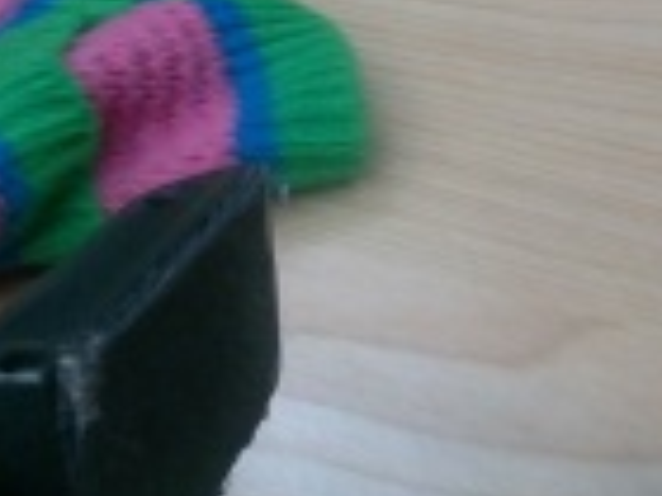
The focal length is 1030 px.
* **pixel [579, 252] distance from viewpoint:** 186 mm
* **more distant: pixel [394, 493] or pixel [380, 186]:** pixel [380, 186]
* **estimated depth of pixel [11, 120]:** 180 mm
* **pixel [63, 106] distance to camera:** 183 mm
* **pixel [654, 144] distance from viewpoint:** 200 mm
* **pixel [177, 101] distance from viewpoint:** 196 mm
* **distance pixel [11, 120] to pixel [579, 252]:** 98 mm
